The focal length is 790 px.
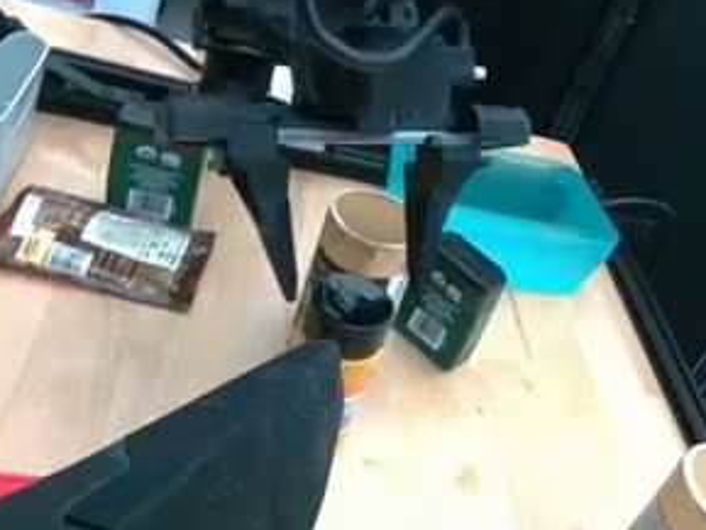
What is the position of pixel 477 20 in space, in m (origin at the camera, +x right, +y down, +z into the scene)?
(0.216, -0.427, 1.354)

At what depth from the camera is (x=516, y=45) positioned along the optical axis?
1.358 m

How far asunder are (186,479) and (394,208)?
430 mm

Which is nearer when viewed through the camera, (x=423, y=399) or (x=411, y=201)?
(x=411, y=201)

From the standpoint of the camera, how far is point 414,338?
1.876 ft

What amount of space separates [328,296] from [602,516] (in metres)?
0.236

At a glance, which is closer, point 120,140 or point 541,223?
point 120,140

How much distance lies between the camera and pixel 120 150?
565 millimetres

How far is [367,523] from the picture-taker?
0.451m

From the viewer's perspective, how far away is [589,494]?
503mm

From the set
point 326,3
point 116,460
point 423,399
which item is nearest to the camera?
point 116,460

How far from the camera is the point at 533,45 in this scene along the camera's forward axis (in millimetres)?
1350

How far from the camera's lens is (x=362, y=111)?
379mm

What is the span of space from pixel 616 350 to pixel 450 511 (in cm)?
24.0

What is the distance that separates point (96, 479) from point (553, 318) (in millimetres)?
601

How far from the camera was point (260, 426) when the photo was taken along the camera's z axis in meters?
0.087

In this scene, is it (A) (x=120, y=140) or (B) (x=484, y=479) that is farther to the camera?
(A) (x=120, y=140)

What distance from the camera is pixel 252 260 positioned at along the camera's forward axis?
60.5cm

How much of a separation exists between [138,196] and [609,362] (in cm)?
37.3

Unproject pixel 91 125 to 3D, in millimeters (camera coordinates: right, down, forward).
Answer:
(-202, -112, 680)

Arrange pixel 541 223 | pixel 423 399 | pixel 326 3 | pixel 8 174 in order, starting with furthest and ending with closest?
1. pixel 541 223
2. pixel 8 174
3. pixel 423 399
4. pixel 326 3

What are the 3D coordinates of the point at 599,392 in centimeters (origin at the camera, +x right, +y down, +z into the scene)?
(18.8, 9.8, 58.7)

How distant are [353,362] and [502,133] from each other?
14.2cm
